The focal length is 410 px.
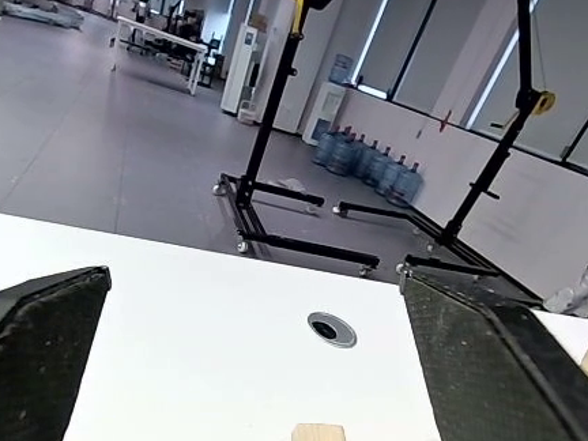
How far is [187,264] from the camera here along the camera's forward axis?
46.6 centimetres

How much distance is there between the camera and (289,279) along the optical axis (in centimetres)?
51.9

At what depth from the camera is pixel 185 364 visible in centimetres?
32.8

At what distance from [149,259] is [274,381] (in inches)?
7.85

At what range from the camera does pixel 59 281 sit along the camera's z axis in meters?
0.075

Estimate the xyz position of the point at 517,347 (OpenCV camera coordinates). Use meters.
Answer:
(0.034, 0.019, 0.064)

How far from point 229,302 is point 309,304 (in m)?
0.104

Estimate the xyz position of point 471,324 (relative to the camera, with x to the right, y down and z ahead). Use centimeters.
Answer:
(3.0, 1.8, 7.2)

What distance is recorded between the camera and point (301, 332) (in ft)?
1.398

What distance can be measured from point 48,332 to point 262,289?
410 millimetres

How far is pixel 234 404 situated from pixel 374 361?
178 millimetres

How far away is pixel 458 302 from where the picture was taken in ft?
0.252

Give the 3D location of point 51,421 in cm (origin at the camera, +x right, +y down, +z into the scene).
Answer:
(-4.4, 3.7, 7.1)

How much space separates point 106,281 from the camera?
0.091 meters

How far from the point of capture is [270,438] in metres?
0.292

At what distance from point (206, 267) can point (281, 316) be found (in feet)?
0.352

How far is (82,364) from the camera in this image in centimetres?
8.4

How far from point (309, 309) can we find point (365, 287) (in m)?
0.131
